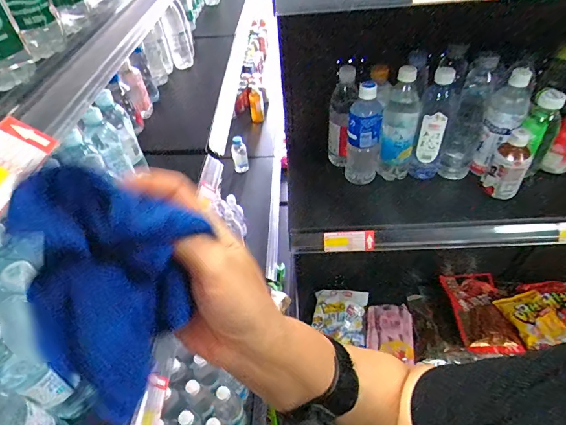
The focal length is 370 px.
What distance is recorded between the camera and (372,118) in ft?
2.172

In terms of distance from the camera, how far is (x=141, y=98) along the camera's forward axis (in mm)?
982

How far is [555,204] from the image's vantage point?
697 millimetres

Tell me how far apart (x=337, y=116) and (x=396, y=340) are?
0.678m

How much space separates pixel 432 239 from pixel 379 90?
29.0 centimetres

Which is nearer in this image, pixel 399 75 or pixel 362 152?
pixel 399 75

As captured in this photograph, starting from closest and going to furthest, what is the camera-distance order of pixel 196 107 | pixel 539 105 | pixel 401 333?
pixel 539 105
pixel 401 333
pixel 196 107

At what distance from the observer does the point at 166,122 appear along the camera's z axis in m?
1.178

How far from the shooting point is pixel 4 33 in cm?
30.1

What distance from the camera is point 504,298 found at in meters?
1.095

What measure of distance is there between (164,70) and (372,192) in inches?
30.40

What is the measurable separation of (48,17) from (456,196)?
0.709 metres

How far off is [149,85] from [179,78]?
8.27 inches

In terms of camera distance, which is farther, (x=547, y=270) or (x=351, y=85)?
(x=547, y=270)

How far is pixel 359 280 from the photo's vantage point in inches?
48.18

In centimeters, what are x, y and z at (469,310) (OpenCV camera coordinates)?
(53.6, 28.1, 107.3)

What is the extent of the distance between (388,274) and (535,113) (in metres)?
0.654

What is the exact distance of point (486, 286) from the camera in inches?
44.27

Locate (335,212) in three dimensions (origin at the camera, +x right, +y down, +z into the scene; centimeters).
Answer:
(12.6, 0.1, 89.1)

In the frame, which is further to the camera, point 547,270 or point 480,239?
point 547,270

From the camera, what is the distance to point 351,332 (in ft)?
3.611

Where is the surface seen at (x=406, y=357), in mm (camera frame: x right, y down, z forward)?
(347, 407, 1048)

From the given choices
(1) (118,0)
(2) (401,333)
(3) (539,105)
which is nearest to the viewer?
(1) (118,0)
